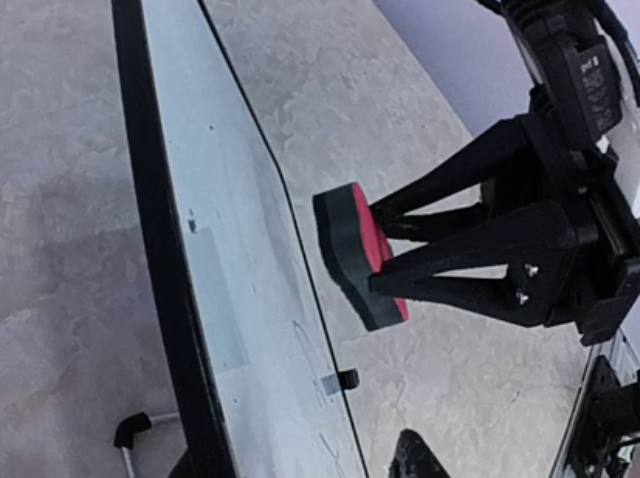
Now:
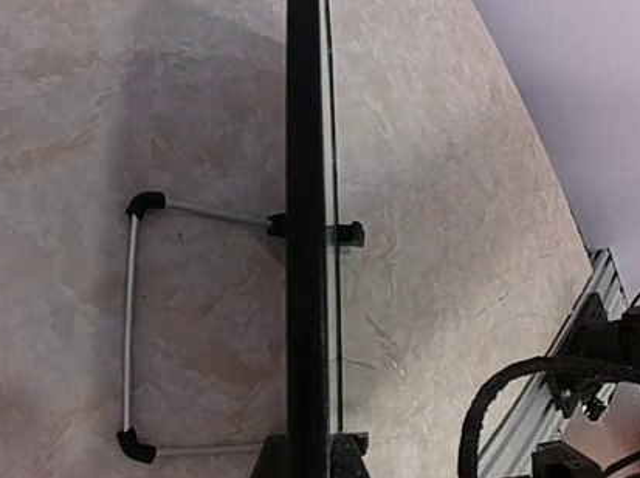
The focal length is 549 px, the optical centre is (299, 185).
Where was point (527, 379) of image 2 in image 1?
[550, 468]
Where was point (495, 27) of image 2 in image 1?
[460, 103]
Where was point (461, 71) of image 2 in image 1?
hidden
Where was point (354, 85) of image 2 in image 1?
hidden
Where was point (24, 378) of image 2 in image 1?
out of view
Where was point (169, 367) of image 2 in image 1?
out of view
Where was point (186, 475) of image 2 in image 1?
out of view
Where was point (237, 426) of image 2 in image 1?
out of view
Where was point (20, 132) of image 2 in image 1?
[1, 384]
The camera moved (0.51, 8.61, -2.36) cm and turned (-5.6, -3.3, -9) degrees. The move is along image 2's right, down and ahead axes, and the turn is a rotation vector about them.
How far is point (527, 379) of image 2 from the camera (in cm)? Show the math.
Match in image 1: (550, 468)
Lens distortion: too large to triangulate
Estimated depth ≈ 52.3 cm
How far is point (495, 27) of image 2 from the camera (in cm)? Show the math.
Match in image 1: (460, 103)
Lens distortion: too large to triangulate
Estimated depth ≈ 75.7 cm
